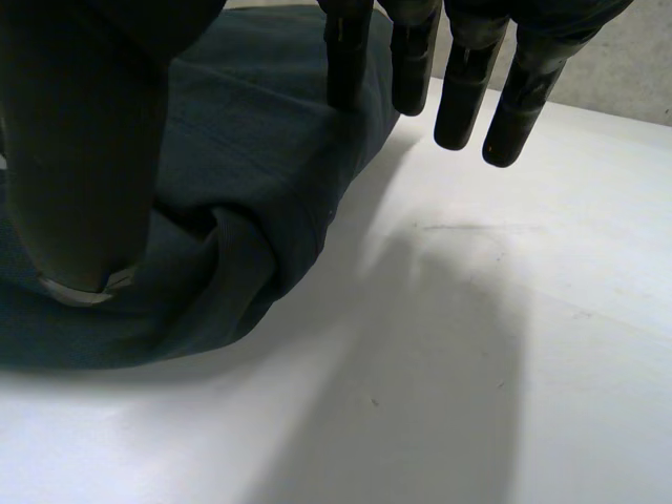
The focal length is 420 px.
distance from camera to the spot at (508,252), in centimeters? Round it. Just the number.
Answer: 23
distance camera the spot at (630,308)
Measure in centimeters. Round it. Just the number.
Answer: 19
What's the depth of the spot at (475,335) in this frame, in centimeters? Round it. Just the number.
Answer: 17
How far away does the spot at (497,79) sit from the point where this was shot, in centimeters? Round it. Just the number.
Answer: 64
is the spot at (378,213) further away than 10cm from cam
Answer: yep
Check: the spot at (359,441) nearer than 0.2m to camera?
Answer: yep
